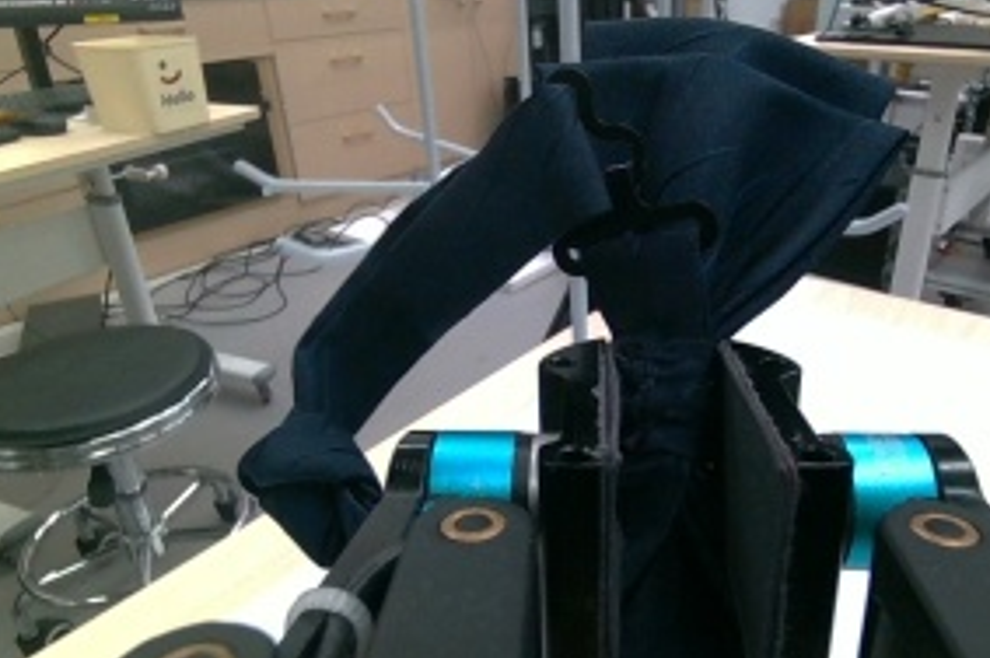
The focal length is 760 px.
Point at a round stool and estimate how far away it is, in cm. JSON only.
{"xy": [78, 397], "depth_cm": 96.1}
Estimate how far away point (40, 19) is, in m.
1.450
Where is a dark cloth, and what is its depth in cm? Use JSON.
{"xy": [694, 152], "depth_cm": 9.7}
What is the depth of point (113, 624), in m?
0.375
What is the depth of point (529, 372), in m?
0.585
